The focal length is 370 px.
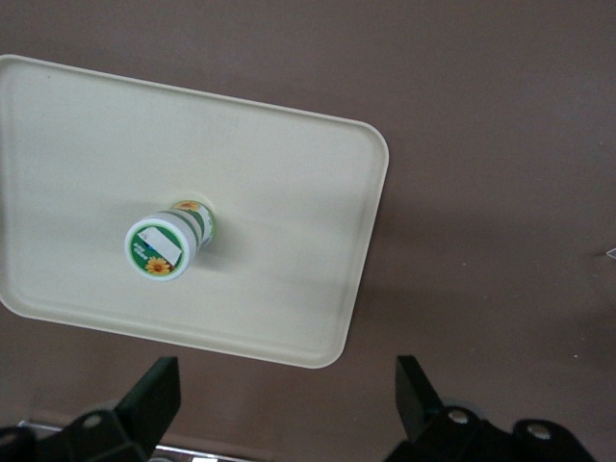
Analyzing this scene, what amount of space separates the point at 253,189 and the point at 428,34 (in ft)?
0.70

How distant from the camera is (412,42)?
0.33 metres

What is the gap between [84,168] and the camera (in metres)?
0.37

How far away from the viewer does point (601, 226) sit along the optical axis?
0.37m

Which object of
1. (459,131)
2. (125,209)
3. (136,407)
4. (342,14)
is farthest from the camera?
(125,209)

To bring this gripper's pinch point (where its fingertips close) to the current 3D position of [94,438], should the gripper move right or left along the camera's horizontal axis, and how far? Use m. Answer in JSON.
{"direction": "left", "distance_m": 0.043}

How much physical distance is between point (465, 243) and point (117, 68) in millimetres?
379

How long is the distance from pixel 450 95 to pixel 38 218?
0.43 metres

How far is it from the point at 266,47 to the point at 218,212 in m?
0.16

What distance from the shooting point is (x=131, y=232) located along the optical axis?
0.30m

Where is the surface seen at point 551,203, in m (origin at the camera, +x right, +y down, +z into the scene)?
(0.238, -0.028, 0.366)

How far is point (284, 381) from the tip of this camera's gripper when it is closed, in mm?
305

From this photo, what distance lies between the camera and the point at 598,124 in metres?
0.34

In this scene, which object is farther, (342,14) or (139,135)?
(139,135)

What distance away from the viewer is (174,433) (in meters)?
0.46

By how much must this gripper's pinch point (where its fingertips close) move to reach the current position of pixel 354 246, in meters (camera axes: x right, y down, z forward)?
(0.053, -0.038, 0.228)

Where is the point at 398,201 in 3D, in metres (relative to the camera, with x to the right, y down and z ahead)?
(0.086, -0.030, 0.371)

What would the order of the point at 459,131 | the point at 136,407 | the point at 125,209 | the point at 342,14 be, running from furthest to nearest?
the point at 125,209
the point at 459,131
the point at 342,14
the point at 136,407

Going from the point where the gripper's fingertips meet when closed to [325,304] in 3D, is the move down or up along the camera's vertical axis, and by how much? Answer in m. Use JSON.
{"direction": "down", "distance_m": 0.026}

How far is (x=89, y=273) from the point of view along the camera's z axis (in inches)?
15.76

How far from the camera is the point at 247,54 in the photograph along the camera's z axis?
337 millimetres

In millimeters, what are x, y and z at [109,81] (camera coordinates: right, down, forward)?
(-191, -141, 345)

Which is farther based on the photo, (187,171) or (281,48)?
(187,171)

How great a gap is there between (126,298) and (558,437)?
1.367 feet

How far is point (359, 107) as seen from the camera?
13.66 inches

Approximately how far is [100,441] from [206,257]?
1.019ft

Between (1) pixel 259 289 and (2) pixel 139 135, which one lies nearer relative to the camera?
(2) pixel 139 135
